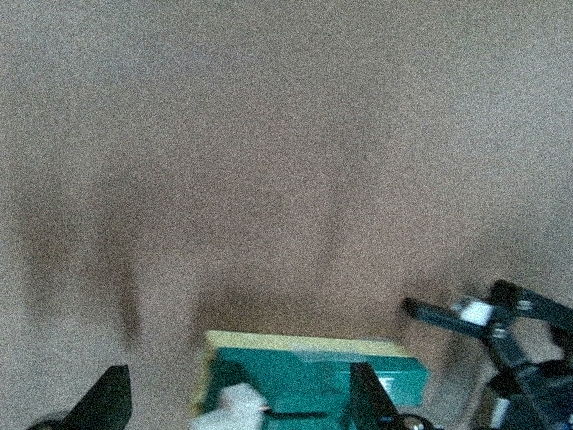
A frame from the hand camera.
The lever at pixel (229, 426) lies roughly three centimetres from the fingertips.
